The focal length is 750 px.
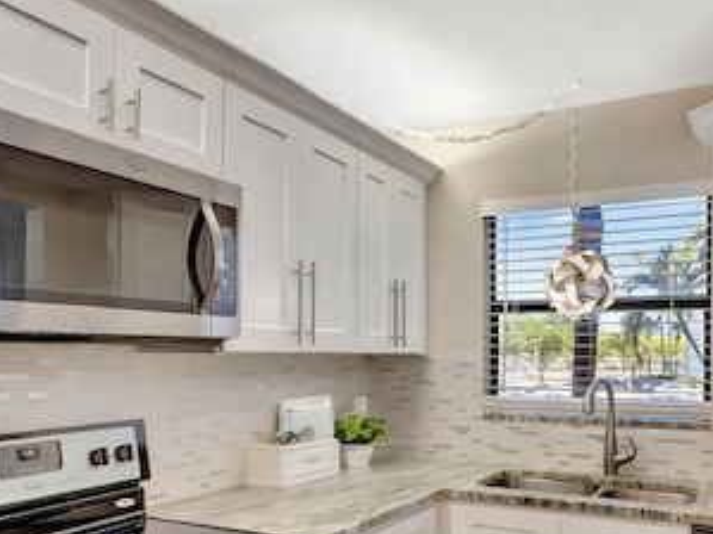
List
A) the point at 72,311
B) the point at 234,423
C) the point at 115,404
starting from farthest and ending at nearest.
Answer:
the point at 234,423
the point at 115,404
the point at 72,311

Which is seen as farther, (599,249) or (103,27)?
(599,249)

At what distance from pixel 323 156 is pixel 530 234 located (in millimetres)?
1142

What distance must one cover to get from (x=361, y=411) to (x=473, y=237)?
942 millimetres

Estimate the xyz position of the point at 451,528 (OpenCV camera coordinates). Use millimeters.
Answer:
(338, 923, 2541)

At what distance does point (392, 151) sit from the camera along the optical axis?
312 centimetres

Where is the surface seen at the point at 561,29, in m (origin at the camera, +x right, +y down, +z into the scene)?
(0.66, -0.75, 2.49)

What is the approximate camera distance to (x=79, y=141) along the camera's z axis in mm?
1642

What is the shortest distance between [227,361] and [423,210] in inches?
50.9

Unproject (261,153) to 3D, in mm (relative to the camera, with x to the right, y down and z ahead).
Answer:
(-290, -339, 2349)

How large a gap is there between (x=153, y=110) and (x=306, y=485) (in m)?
1.41

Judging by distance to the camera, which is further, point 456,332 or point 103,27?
point 456,332

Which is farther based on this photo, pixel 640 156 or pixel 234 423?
pixel 640 156

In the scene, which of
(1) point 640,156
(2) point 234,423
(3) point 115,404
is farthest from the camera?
(1) point 640,156

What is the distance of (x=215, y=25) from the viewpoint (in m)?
2.49

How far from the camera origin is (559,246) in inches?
129

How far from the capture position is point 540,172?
330 centimetres

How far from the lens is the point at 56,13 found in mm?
1680

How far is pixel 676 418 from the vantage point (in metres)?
2.88

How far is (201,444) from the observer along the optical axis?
8.07 feet

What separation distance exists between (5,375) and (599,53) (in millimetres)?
2149

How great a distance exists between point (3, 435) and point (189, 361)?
2.41 ft

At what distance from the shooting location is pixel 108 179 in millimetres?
1701
